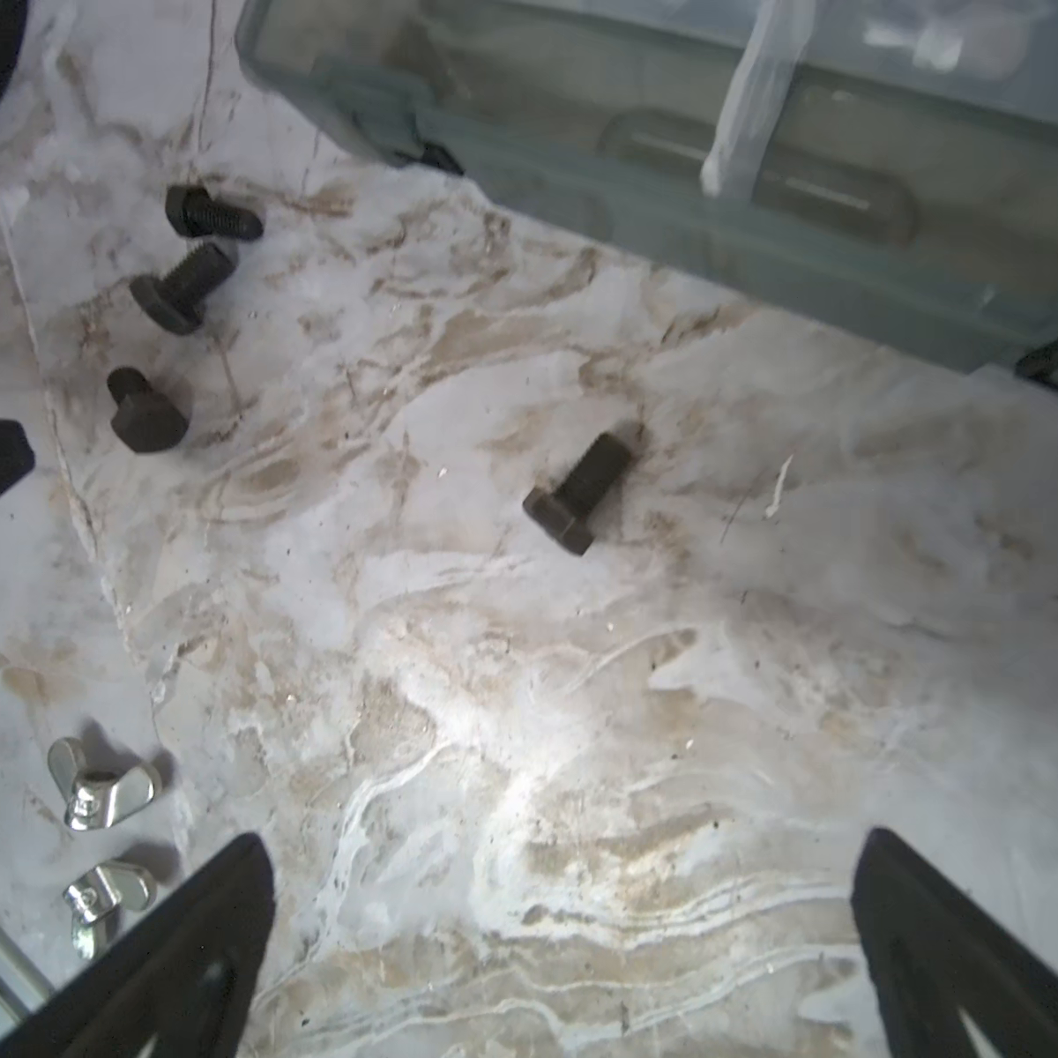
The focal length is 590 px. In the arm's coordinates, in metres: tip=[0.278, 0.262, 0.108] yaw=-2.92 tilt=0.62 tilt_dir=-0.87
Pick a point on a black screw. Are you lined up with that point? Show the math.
Black screw: pixel (562, 509)
Where the gripper would land if lowered vertically: (660, 726)
Error right in the picture ≈ -0.023 m
Error up in the picture ≈ 0.061 m
Picture right, in the arm's axes = (cos(yaw), sin(yaw)) = (cos(-2.92), sin(-2.92)) = (-0.976, -0.220)
Picture up, in the arm's axes = (-sin(yaw), cos(yaw)) = (0.220, -0.976)
Move = error right × picture right + error up × picture up = -0.023 × (-0.976, -0.220) + 0.061 × (0.220, -0.976) = (0.036, -0.054) m
New position = tip + move = (0.278, 0.262) + (0.036, -0.054) = (0.314, 0.208) m
Length of the move = √(0.036² + (-0.054)²) = 0.065 m
Lined up (within 0.02 m)? 0.065 ≥ 0.02, so no
